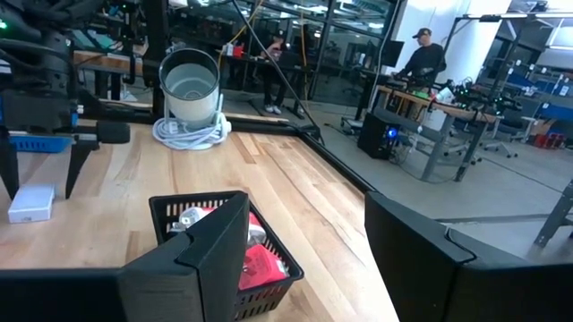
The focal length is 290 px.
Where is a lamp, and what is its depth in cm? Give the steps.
Position in the image: (192, 131)
Edge pixels: (192, 48), (192, 148)
Span in pixels = 148 - 48 = 100 px
Actual span ~ 20.0 cm
Distance = focal length * actual span / span in pixels = 290 * 20.0 / 100 = 58.0 cm
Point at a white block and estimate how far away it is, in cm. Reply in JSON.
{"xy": [30, 207], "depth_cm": 32.1}
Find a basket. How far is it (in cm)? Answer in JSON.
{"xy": [260, 299], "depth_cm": 25.4}
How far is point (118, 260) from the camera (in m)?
0.298
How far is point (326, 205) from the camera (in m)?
0.504
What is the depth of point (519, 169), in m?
4.089
